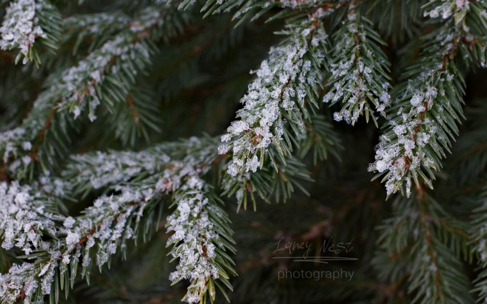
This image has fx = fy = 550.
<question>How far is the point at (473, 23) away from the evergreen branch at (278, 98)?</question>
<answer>121 millimetres.</answer>
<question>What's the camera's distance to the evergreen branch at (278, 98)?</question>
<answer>264 millimetres.</answer>
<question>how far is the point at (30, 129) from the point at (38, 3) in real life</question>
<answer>77 millimetres.</answer>
